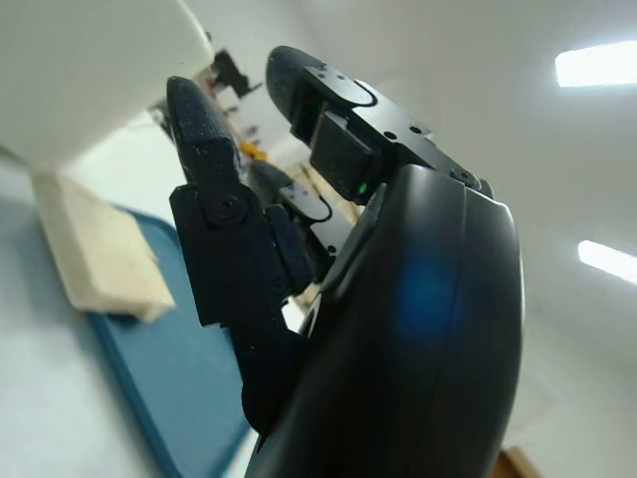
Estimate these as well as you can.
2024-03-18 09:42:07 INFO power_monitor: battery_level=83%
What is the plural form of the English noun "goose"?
Geese
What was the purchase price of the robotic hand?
The photo cannot show that.
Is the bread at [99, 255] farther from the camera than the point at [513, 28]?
No.
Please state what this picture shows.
The picture shows a black robotic hand with jointed fingers in front of a pale surface, on which there are a blue flat object and a tan, slab-like item.
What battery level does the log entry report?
83%
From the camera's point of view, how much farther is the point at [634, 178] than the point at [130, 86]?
Just about 1851 mm.
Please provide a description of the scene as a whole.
A black mechanical hand dominates a tilted view of an indoor space. To its left, a tan, slab-like item lies by a blue flat object, beneath a large white form. The background is blurred, with scattered items and bright lights on a pale ceiling.
